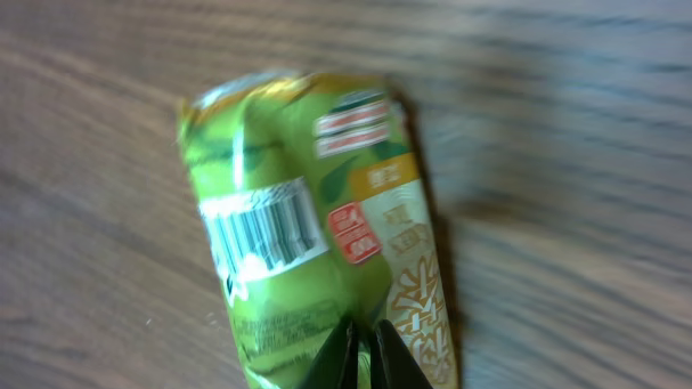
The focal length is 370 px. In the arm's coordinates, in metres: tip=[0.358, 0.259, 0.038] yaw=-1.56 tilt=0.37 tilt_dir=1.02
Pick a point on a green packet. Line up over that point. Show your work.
Green packet: pixel (292, 138)
Spot straight below the gripper: (365, 331)
Gap right in the image ≈ -0.019 m
Gap up in the image ≈ 0.050 m
Image right, in the arm's axes = (cos(yaw), sin(yaw)) = (cos(-1.56), sin(-1.56)) = (0.011, -1.000)
Image up, in the arm's axes = (-sin(yaw), cos(yaw)) = (1.000, 0.011)
Move = gap right × image right + gap up × image up = -0.019 × (0.011, -1.000) + 0.050 × (1.000, 0.011) = (0.050, 0.020) m
Goal = tip + move = (0.358, 0.259) + (0.050, 0.020) = (0.408, 0.279) m
Distance to move = √(0.050² + 0.020²) = 0.054 m
Already lined up (within 0.02 m)? 0.054 ≥ 0.02, so no
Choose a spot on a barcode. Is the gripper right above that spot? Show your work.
Barcode: pixel (265, 234)
Spot straight below the gripper: (365, 331)
Gap right in the image ≈ -0.024 m
Gap up in the image ≈ 0.027 m
Image right, in the arm's axes = (cos(yaw), sin(yaw)) = (cos(-1.56), sin(-1.56)) = (0.011, -1.000)
Image up, in the arm's axes = (-sin(yaw), cos(yaw)) = (1.000, 0.011)
Move = gap right × image right + gap up × image up = -0.024 × (0.011, -1.000) + 0.027 × (1.000, 0.011) = (0.027, 0.024) m
Goal = tip + move = (0.358, 0.259) + (0.027, 0.024) = (0.385, 0.283) m
Distance to move = √(0.027² + 0.024²) = 0.036 m
Lined up (within 0.02 m)? 0.036 ≥ 0.02, so no
